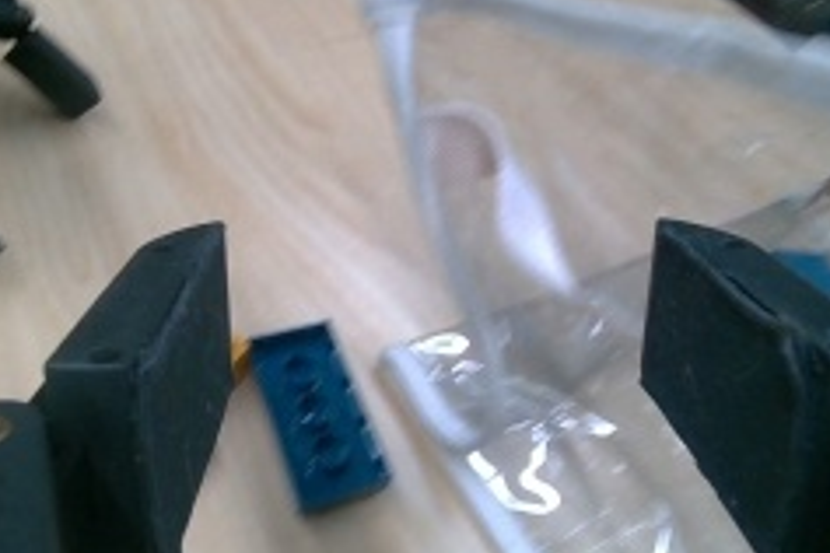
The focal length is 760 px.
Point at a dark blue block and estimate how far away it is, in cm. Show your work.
Position in the image: (334, 456)
Opposite edges: (273, 429), (356, 401)
Size in the image = √((356 − 273)² + (429 − 401)²) = 88 px
True size ≈ 3.0 cm
Depth = focal length × true size / size in the image = 760 × 3.0 / 88 = 25.9 cm
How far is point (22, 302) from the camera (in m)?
0.281
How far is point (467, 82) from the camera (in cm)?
20.9
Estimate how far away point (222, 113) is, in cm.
37.1
